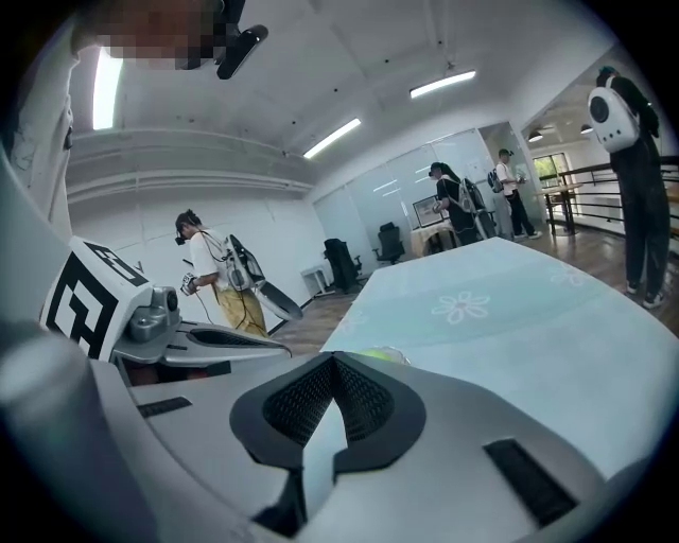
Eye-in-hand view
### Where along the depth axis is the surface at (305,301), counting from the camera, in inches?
Approx. 134.3 inches.

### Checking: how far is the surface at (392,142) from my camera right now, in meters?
Approx. 2.900 meters.

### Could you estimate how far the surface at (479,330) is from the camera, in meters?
Approx. 0.260 meters.

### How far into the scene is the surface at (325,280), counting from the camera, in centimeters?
Approx. 352.9 centimeters.

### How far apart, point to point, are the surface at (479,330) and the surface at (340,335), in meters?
Approx. 0.374 meters.

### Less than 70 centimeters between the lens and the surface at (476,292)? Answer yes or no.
Yes.

